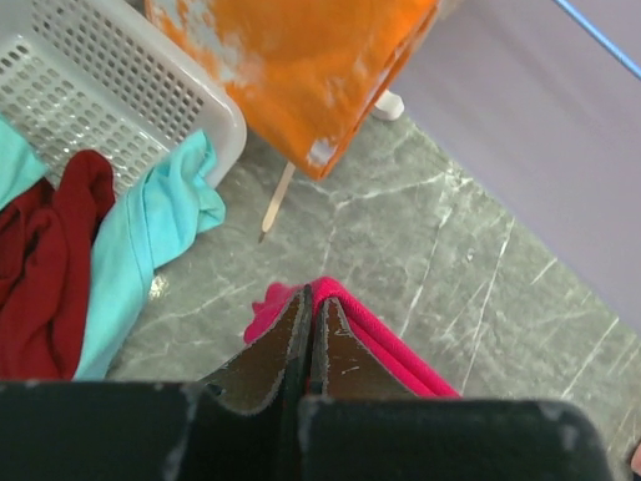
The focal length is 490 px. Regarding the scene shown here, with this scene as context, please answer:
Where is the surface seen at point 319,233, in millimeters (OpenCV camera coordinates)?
(0, -8, 546)

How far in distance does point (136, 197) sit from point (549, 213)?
501mm

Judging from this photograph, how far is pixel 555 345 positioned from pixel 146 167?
568mm

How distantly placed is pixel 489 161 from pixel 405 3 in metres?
0.389

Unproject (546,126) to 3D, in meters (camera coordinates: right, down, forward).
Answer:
(0.244, -0.123, 0.516)

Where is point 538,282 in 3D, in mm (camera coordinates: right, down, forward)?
(301, 58, 662)

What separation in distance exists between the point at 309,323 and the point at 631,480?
796mm

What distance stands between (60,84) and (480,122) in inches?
17.39

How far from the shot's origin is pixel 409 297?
580 millimetres

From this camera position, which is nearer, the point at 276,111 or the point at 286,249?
the point at 276,111

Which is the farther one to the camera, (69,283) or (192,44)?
(192,44)

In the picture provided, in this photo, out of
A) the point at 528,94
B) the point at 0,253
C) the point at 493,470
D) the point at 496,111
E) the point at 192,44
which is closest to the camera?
the point at 493,470

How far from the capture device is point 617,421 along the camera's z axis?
686mm

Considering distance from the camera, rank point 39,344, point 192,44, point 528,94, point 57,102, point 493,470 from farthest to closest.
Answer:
point 528,94, point 57,102, point 192,44, point 39,344, point 493,470

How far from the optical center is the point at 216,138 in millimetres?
422

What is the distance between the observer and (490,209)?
2.118ft

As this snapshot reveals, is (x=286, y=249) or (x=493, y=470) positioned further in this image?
(x=286, y=249)

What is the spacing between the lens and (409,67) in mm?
557

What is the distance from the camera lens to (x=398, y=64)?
321 millimetres

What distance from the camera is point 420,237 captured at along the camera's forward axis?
598 millimetres

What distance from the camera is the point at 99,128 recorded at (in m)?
0.469

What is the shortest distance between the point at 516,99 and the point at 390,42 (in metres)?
0.294

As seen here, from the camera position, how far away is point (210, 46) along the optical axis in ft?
1.286
